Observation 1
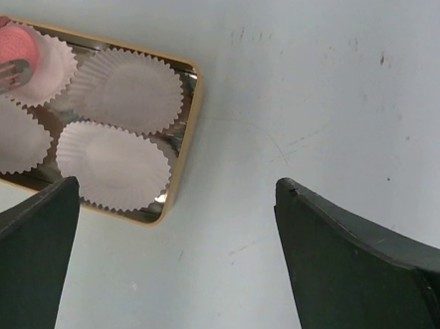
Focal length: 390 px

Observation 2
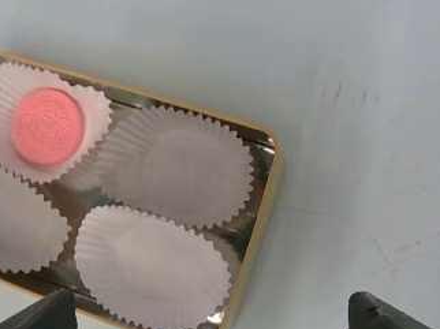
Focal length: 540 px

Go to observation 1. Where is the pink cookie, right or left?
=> left
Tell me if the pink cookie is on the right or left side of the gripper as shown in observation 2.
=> left
